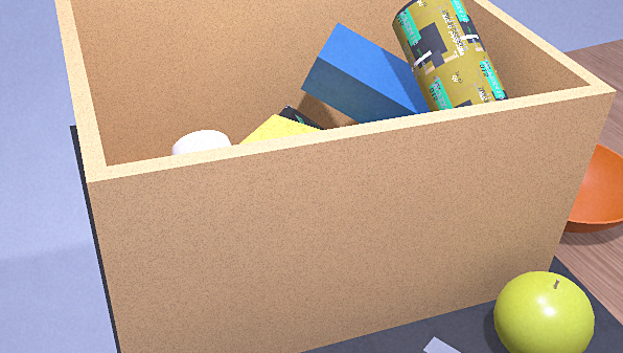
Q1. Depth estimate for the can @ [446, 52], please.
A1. 569 mm

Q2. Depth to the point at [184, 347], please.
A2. 514 mm

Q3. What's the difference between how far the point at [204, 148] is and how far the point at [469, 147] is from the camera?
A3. 87 mm

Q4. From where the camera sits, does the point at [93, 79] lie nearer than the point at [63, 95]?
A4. yep

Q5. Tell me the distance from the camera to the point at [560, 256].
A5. 689 mm

